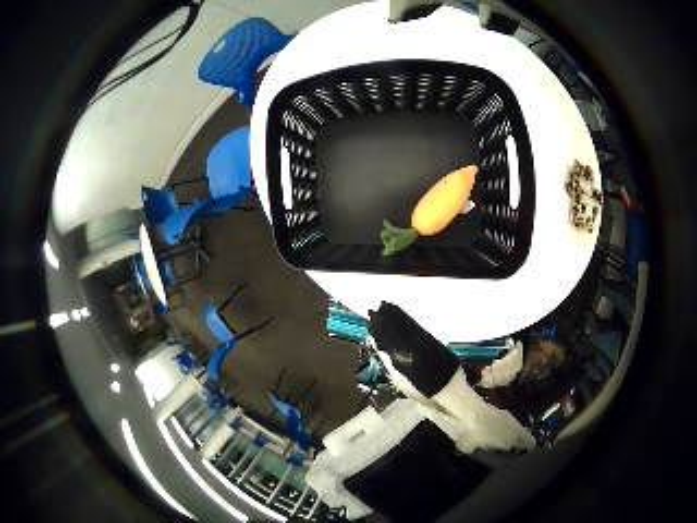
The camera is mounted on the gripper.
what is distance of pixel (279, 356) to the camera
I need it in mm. approx. 1971 millimetres
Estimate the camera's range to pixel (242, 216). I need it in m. approx. 1.522 metres
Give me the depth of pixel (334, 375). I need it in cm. approx. 177.3 centimetres
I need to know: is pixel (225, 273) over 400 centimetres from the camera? nope
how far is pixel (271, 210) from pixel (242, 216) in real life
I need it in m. approx. 1.643 metres
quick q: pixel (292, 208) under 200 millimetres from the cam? nope
